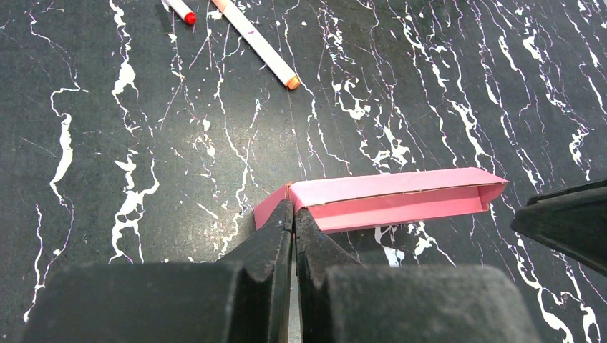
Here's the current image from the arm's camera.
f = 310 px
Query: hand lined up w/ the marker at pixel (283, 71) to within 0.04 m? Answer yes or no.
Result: Yes
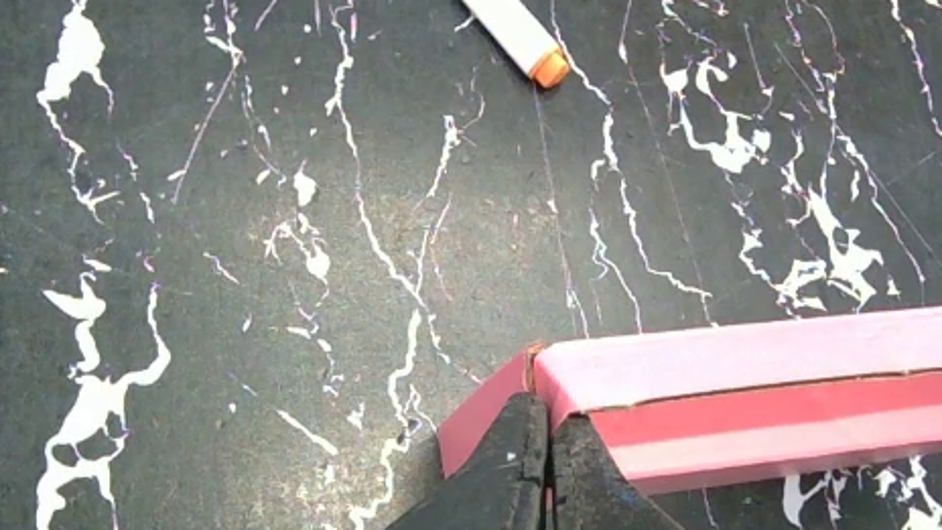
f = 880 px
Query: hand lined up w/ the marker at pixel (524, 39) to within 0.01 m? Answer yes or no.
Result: No
